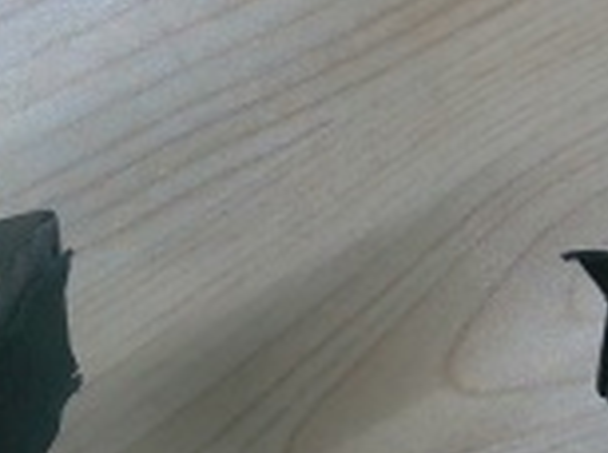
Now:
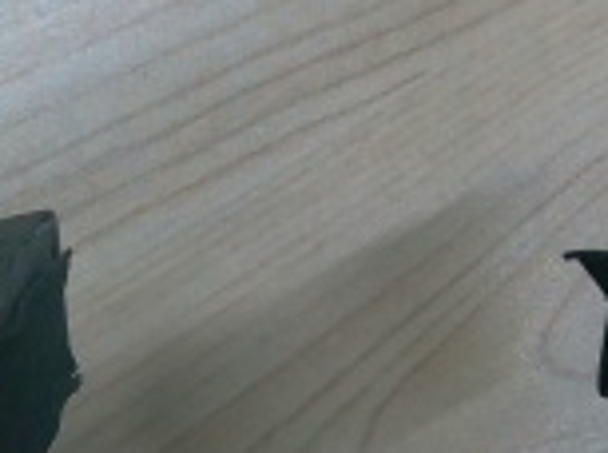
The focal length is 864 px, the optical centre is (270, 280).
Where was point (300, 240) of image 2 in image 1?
[222, 275]
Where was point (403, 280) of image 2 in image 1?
[317, 308]
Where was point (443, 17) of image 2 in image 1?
[348, 70]
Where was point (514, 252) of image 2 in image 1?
[419, 281]
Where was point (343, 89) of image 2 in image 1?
[259, 137]
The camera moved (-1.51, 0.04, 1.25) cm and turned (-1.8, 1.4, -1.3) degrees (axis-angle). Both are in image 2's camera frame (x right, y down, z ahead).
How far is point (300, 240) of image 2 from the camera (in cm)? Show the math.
Same point in image 1: (222, 275)
Lens distortion: small
Without the rotation = (222, 275) rotated by (1.8, -1.4, 1.3) degrees = (201, 246)
Parallax in x = 201 - 300 = -99 px
Pixels from centre = 201 - 270 = -69 px
Depth = (focal length · move right - pixels from centre · move ahead) / parallax = (864 · (-1.51) - (-69) · 1.25) / (-99) = (-1304.64 - (-86.25)) / (-99) = -1218.39 / (-99) = 12.3 cm
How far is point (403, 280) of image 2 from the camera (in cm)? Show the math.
Same point in image 1: (317, 308)
Lens distortion: small
Without the rotation = (317, 308) rotated by (1.8, -1.4, 1.3) degrees = (295, 282)
Parallax in x = 295 - 403 = -108 px
Pixels from centre = 295 - 270 = 25 px
Depth = (focal length · move right - pixels from centre · move ahead) / parallax = (864 · (-1.51) - 25 · 1.25) / (-108) = (-1304.64 - 31.25) / (-108) = -1335.89 / (-108) = 12.4 cm
